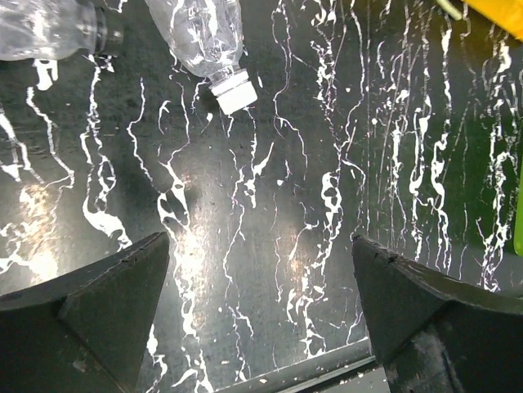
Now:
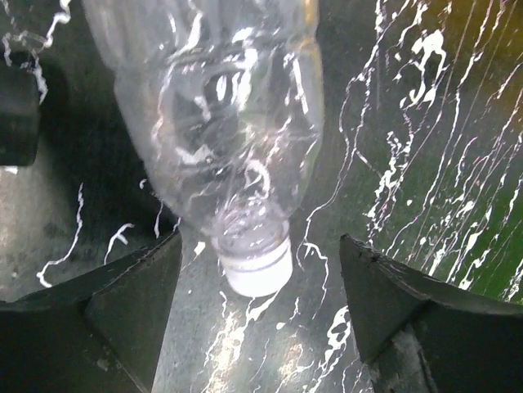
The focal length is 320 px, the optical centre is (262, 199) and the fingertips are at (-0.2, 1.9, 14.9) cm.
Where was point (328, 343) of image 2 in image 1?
[325, 205]
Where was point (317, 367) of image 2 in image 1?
[323, 227]
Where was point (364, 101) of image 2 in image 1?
[285, 23]
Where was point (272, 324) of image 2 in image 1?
[273, 180]
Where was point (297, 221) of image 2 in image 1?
[266, 101]
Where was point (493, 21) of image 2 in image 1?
out of view
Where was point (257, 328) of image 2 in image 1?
[263, 182]
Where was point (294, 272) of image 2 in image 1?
[277, 139]
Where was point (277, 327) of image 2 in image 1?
[278, 184]
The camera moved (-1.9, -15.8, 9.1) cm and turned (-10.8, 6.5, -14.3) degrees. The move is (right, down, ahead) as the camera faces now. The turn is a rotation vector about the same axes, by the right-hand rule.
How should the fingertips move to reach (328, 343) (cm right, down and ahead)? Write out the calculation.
Match in image 1: (325, 205)
Lens distortion: small
With the camera's turn undone = (325, 205) rotated by (10.8, -6.5, 14.3) degrees = (293, 156)
Parallax in y = 156 - 343 = -187 px
Pixels from centre = 156 - 199 = -43 px
Depth = (focal length × move down - pixels from centre × move ahead) / parallax = (320 × (-15.8) - (-43) × 9.1) / (-187) = (-5056 - (-391.3)) / (-187) = -4664.7 / (-187) = 24.9 cm
Right of the camera = (x - centre x) × depth / focal length = (328 - 262) × 24.9 / 320 = 5.1 cm
Down from the camera = (y - centre y) × depth / focal length = (343 - 199) × 24.9 / 320 = 11.2 cm
Offset = (right, down, depth) - fingertips = (5.1, 11.2, 24.9) - (-0.2, 1.9, 14.9) = (5.3, 9.3, 10.0) cm
Between the fingers? no
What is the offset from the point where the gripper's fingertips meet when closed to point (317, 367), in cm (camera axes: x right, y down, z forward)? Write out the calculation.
Match in image 1: (323, 227)
Lens distortion: small
With the camera's turn undone = (323, 227) rotated by (10.8, -6.5, 14.3) degrees = (285, 177)
Parallax in y = 177 - 367 = -190 px
Pixels from centre = 177 - 199 = -22 px
Depth = (focal length × move down - pixels from centre × move ahead) / parallax = (320 × (-15.8) - (-22) × 9.1) / (-190) = (-5056 - (-200.2)) / (-190) = -4855.8 / (-190) = 25.6 cm
Right of the camera = (x - centre x) × depth / focal length = (317 - 262) × 25.6 / 320 = 4.4 cm
Down from the camera = (y - centre y) × depth / focal length = (367 - 199) × 25.6 / 320 = 13.4 cm
Offset = (right, down, depth) - fingertips = (4.4, 13.4, 25.6) - (-0.2, 1.9, 14.9) = (4.6, 11.5, 10.7) cm
Between the fingers? no
